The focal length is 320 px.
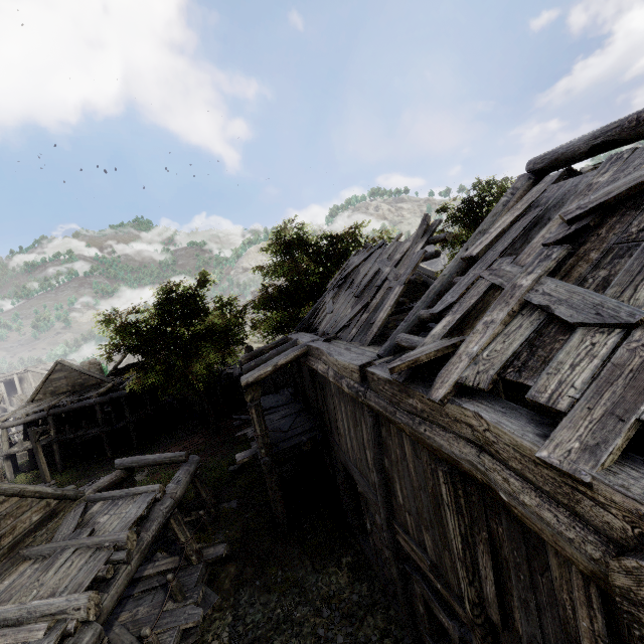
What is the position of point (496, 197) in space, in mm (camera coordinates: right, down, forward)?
(15529, -11053, 28641)

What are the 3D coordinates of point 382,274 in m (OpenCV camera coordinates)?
(1.97, -1.55, 10.44)

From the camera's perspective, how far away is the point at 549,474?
246 cm

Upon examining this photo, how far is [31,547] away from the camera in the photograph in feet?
24.2

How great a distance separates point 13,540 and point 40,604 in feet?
8.54

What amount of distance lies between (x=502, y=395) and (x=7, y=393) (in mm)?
68629

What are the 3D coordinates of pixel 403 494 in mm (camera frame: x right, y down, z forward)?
(1377, 2933, 5473)

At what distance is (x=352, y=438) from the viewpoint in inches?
310

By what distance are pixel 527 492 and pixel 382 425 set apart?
322 cm

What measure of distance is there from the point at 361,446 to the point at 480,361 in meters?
4.42

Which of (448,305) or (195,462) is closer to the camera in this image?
(448,305)

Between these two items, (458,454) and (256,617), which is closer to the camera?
(458,454)

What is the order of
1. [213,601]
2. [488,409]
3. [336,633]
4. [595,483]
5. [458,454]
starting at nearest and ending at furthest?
[595,483], [488,409], [458,454], [336,633], [213,601]

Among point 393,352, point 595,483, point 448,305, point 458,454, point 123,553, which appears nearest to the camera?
point 595,483

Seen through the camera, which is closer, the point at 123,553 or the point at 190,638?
the point at 123,553

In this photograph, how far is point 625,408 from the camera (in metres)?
2.27

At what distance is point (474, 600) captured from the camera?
383 centimetres

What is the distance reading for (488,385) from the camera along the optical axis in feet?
11.0

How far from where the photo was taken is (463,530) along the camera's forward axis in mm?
3758

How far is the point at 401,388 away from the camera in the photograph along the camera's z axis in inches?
182

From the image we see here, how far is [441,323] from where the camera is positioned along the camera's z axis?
15.8 feet

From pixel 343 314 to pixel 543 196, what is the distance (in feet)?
23.1

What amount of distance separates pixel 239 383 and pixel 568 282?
30.0m
